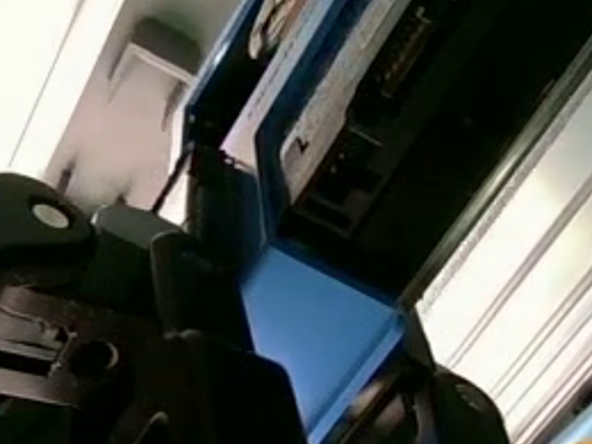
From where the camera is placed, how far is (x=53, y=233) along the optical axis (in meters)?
0.104

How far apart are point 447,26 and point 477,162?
19 millimetres

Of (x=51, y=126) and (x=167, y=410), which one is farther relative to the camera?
(x=51, y=126)

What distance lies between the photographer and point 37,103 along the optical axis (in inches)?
19.17

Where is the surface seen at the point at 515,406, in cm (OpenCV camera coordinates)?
(14.4, 12.2, 59.9)

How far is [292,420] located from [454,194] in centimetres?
5.0

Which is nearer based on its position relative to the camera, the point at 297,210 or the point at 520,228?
the point at 297,210

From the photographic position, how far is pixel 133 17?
1.536ft

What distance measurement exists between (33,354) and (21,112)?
1.346ft

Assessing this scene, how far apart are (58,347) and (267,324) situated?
30 millimetres

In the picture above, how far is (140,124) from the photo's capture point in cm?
49.0

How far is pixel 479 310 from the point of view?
0.566 meters

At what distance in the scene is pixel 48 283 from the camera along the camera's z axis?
0.103 meters

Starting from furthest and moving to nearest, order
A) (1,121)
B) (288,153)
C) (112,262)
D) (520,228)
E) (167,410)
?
1. (520,228)
2. (1,121)
3. (288,153)
4. (112,262)
5. (167,410)

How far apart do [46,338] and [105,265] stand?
0.043 ft

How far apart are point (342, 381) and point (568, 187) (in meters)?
0.438

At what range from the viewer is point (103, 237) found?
0.117m

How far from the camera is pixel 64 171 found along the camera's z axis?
49.7 centimetres

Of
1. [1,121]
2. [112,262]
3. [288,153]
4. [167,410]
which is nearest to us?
[167,410]

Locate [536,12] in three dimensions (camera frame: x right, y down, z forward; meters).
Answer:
(0.031, -0.027, 0.121)

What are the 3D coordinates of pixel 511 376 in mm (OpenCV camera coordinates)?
(138, 101, 589)

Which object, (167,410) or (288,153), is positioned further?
(288,153)

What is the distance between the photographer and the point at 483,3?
4.78 inches
